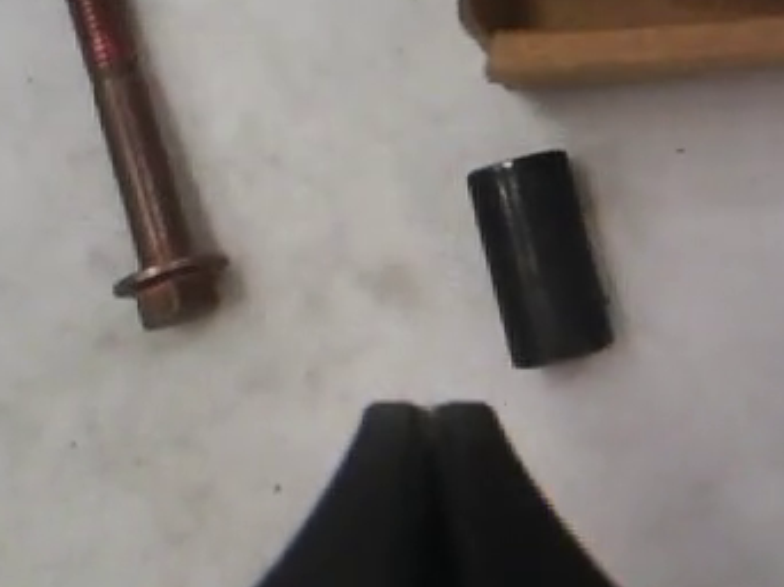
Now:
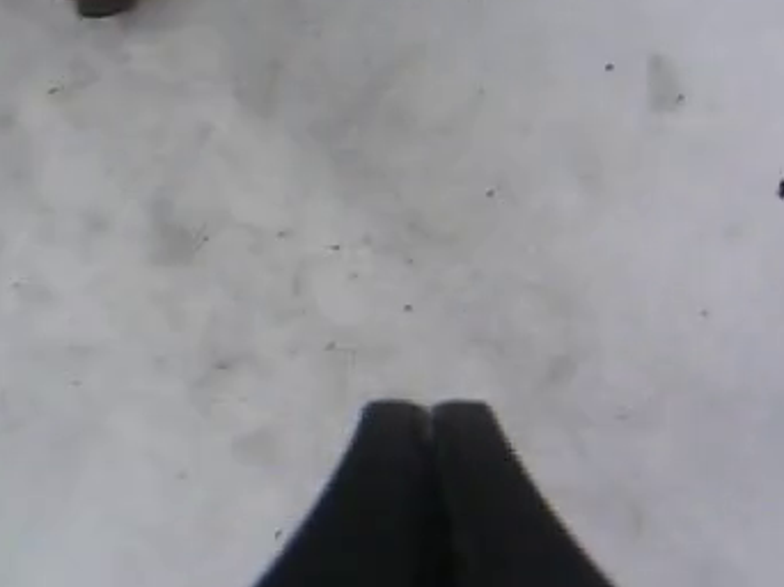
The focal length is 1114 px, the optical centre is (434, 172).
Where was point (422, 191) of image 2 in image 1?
out of view
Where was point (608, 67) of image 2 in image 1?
out of view
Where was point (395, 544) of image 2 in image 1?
on the gripper
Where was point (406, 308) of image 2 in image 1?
out of view
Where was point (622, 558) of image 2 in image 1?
out of view
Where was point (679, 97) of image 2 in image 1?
out of view
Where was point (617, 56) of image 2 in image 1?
out of view
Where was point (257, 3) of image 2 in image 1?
out of view
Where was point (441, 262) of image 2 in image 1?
out of view
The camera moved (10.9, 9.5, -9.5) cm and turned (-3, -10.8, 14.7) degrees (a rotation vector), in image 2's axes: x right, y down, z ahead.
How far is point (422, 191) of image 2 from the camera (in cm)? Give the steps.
Match in image 1: out of view, so can't triangulate
Depth by eye ≈ 27.4 cm
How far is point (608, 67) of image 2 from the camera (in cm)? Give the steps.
Match in image 1: out of view, so can't triangulate
Depth by eye ≈ 25.7 cm
